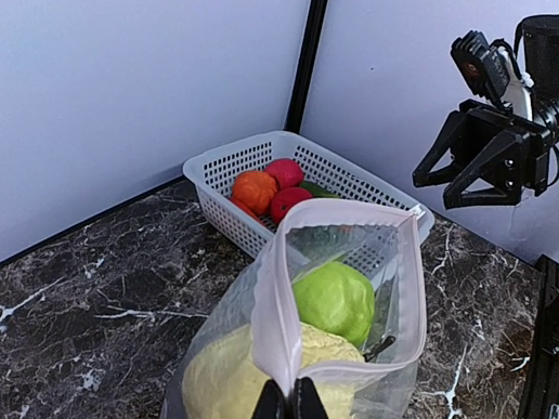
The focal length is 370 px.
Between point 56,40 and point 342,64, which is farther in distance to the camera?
point 342,64

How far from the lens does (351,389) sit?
128mm

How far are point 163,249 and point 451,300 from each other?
0.475m

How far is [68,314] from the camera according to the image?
1.384 ft

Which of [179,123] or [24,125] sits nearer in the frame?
[24,125]

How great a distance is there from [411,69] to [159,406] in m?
0.788

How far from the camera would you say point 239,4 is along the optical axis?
64.5 centimetres

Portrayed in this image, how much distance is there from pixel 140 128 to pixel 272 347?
1.958 feet

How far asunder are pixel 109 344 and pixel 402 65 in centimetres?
77.9

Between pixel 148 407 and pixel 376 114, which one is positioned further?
pixel 376 114

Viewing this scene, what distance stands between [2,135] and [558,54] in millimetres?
653

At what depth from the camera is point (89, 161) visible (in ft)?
1.807

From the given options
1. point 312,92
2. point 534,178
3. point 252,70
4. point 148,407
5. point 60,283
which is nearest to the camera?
point 534,178

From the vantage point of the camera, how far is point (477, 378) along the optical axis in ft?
1.449

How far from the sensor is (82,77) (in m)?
0.471

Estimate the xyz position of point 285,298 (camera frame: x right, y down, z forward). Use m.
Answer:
(0.002, 0.025, 0.103)

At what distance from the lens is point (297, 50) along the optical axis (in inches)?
34.06

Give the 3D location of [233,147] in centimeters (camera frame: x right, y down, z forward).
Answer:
(-8.0, -10.7, 63.4)

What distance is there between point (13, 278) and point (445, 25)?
3.009 feet

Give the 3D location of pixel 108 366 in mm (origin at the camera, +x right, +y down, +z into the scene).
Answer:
(-201, 187, 381)

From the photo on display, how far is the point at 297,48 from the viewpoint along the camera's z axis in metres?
0.860

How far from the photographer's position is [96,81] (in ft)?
1.622

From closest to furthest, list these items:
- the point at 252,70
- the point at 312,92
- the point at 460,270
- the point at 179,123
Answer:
the point at 460,270 → the point at 179,123 → the point at 252,70 → the point at 312,92
